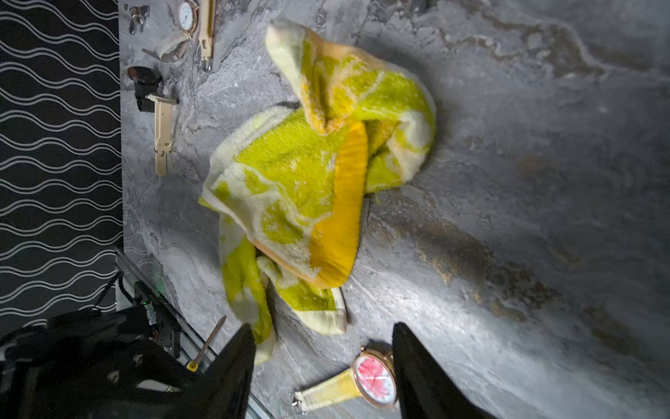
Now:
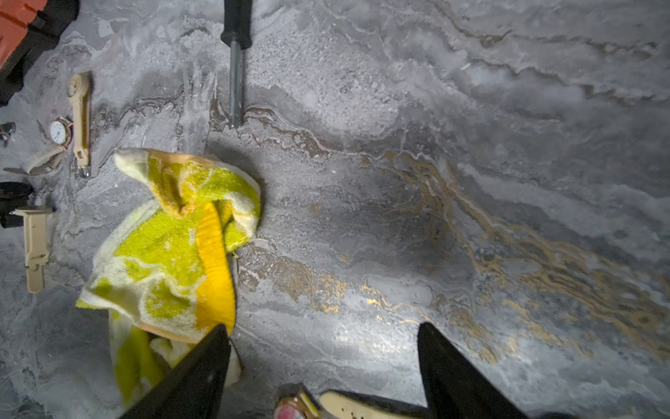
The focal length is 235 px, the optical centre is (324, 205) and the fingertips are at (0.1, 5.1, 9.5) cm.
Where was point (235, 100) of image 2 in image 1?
out of view
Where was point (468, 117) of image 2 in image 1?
out of view
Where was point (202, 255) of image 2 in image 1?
[336, 188]
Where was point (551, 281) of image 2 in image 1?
out of view
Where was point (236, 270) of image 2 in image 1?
[366, 216]
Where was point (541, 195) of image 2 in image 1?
out of view
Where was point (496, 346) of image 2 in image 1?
out of view
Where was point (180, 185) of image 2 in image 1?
[332, 89]
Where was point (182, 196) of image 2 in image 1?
[332, 105]
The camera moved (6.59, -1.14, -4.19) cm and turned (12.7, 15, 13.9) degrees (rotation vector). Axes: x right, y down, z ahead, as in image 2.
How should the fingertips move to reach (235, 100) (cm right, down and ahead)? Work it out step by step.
In image 1: out of view, so can't triangulate
Depth ≈ 19.0 cm
Right of the camera ≈ -7.2 cm
Down from the camera ≈ -7.9 cm
From the fingertips = (right, down, depth) - fingertips = (-7.2, -7.9, 19.0) - (0.1, 5.1, 9.5) = (-7.3, -13.0, 9.5) cm
Would closing now pinch that exact spot? no
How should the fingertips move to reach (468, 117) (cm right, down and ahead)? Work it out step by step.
In image 1: out of view, so can't triangulate
Depth ≈ 13.5 cm
Right of the camera ≈ 8.3 cm
Down from the camera ≈ -4.7 cm
From the fingertips = (right, down, depth) - fingertips = (8.3, -4.7, 13.5) - (0.1, 5.1, 9.5) = (8.2, -9.8, 4.0) cm
Would closing now pinch that exact spot? no
